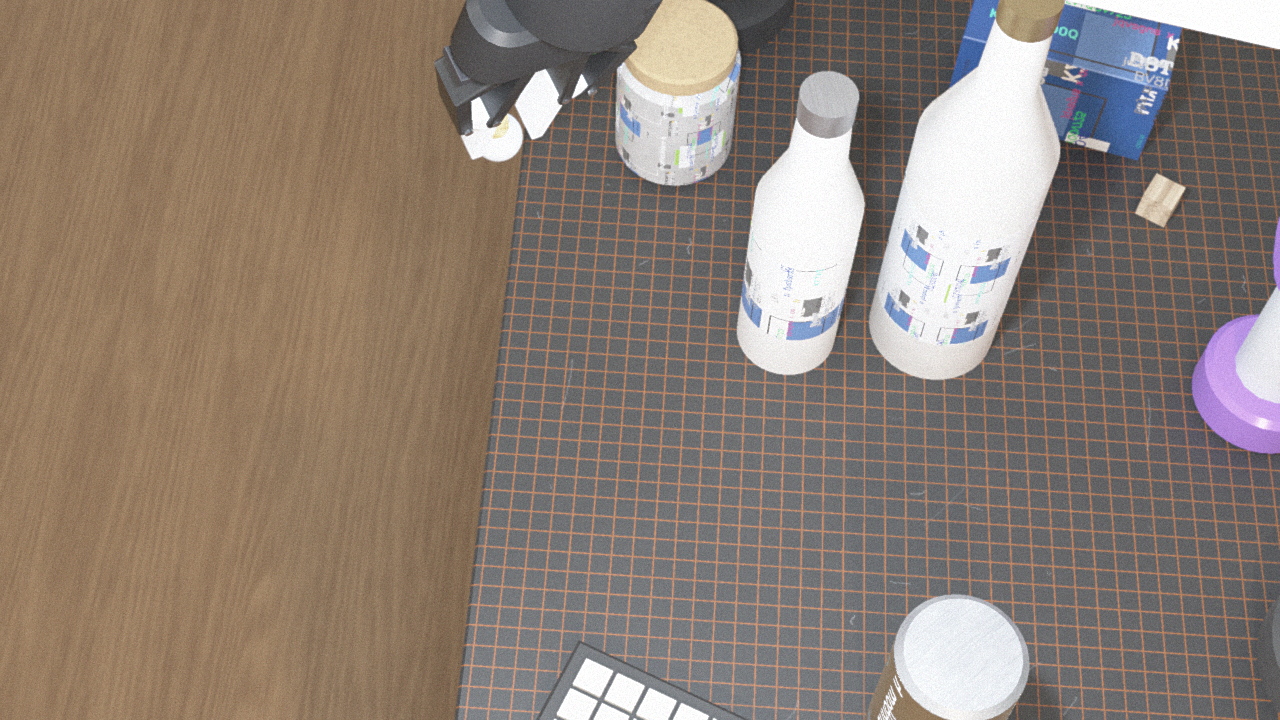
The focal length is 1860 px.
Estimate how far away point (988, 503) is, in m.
1.082
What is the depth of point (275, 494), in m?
2.099
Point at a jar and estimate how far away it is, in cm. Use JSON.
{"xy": [679, 94], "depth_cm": 110.9}
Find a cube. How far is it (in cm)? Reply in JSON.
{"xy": [1160, 200], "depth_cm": 117.1}
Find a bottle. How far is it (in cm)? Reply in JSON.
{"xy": [969, 202], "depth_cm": 96.8}
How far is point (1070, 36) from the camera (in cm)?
116.7
